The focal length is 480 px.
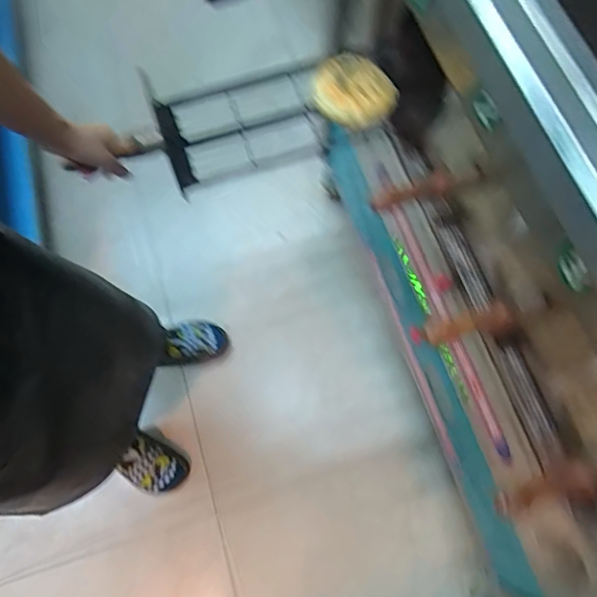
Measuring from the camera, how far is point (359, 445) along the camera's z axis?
1.24 meters

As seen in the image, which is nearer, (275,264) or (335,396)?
(335,396)

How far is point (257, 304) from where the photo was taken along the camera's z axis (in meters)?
1.43

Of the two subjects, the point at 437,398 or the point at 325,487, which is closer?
the point at 437,398

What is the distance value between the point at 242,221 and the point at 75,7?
1242 mm

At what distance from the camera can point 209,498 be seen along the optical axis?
1200mm

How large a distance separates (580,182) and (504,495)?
59.3cm

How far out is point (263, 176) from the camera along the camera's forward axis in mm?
1474

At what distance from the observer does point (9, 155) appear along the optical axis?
126.0 cm

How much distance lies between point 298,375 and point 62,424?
2.409ft

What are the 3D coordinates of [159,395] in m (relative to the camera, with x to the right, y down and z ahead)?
(-0.373, 0.261, 1.291)

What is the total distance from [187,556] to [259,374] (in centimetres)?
48.0

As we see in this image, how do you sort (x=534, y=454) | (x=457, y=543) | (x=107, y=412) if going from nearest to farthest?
(x=534, y=454) → (x=107, y=412) → (x=457, y=543)

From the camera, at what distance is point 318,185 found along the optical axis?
1444mm

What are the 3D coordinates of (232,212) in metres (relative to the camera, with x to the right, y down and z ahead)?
(-0.206, -0.268, 1.496)

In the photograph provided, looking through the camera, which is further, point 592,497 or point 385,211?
point 385,211

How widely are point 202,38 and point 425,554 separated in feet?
6.15

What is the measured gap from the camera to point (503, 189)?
0.60 metres

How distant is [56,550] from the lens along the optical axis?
1.17 metres

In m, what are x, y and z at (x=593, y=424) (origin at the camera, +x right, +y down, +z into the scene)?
(0.348, 0.149, 0.565)

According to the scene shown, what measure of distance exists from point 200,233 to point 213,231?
38 millimetres

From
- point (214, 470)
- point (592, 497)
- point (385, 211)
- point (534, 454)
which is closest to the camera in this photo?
point (592, 497)

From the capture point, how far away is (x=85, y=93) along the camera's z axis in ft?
6.43
